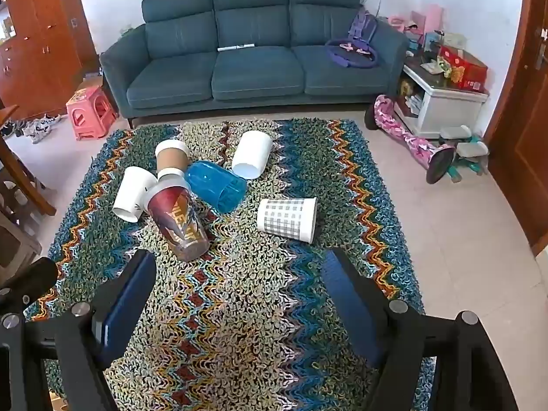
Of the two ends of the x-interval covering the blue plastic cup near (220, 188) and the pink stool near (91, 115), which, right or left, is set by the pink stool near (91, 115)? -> Left.
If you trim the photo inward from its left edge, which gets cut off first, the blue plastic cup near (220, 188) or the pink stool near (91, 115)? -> The pink stool.
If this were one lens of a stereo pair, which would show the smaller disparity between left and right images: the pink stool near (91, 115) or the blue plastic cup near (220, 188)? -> The pink stool.
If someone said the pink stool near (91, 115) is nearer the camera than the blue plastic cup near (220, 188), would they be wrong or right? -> Wrong.
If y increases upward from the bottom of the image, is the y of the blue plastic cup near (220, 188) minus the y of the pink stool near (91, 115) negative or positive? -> Negative.
